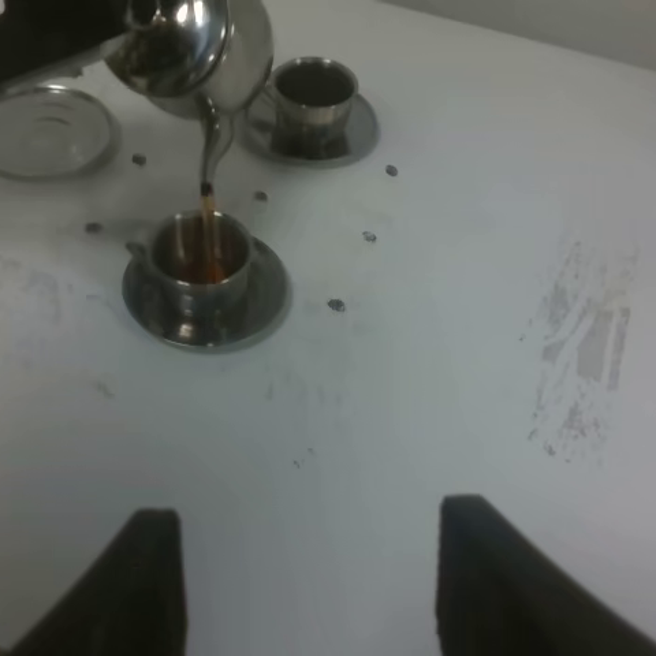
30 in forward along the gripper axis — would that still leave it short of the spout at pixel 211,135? no
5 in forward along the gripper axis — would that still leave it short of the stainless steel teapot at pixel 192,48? yes
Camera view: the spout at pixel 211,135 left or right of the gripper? Hmm, left.
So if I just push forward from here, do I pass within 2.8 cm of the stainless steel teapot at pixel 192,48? no
